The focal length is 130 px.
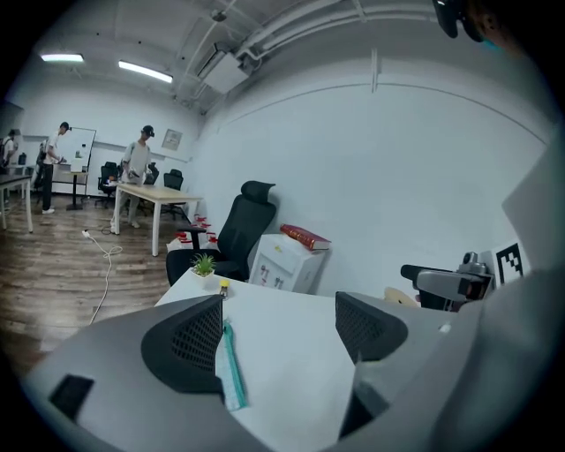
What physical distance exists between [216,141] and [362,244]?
287.3cm

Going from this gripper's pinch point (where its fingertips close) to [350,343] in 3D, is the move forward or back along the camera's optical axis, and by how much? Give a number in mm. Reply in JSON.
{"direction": "back", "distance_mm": 51}

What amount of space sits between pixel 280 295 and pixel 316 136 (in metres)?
1.10

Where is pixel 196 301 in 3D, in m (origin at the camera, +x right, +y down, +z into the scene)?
(-0.053, 0.047, 0.069)

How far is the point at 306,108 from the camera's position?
3.194ft

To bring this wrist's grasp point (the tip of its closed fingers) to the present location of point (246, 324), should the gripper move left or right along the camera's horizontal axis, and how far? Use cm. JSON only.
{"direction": "left", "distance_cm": 8.9}

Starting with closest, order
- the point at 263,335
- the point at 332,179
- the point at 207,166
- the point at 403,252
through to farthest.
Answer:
the point at 263,335, the point at 403,252, the point at 332,179, the point at 207,166

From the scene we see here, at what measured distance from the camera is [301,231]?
0.80m

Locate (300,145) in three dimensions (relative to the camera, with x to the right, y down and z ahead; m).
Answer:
(0.164, -0.679, 1.000)

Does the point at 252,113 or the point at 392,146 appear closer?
the point at 392,146

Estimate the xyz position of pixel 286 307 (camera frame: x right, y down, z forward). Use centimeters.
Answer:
(1.7, 24.4, 36.7)

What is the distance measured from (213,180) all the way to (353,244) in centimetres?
222.4

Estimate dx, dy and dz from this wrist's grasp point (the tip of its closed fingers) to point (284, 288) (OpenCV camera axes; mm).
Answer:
(12, 265, 546)

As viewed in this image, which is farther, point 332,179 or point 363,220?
point 332,179

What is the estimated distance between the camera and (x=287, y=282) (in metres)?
0.65

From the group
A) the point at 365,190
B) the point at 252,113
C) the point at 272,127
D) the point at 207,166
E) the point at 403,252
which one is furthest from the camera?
the point at 207,166

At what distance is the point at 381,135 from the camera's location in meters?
0.62

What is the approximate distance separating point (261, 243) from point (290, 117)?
1217mm

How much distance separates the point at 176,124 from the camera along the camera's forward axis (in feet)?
8.88

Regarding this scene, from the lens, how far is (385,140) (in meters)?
0.61

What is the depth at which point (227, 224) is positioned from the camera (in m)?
1.16

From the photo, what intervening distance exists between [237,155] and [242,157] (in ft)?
0.44

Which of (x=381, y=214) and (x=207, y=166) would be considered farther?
(x=207, y=166)

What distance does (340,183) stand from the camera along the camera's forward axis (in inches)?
31.16

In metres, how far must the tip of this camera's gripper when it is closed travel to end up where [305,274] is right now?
0.60

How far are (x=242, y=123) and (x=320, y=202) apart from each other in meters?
1.81

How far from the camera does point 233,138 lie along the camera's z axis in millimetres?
1760
